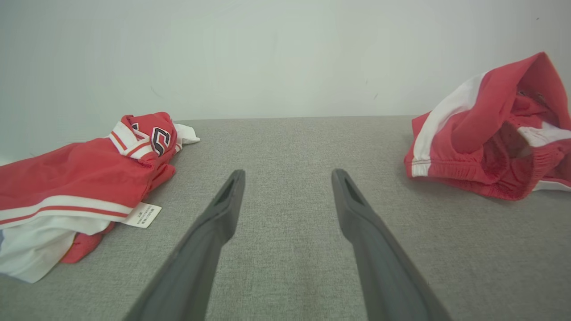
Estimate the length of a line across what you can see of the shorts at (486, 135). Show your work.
Physical span ≈ 13.5 cm
Endpoints: (477, 75), (497, 198)
Span in the image = √((497 - 477)² + (198 - 75)²) = 125 px
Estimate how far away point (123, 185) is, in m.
0.202
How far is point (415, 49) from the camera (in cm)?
52.3
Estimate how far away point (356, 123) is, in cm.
39.4
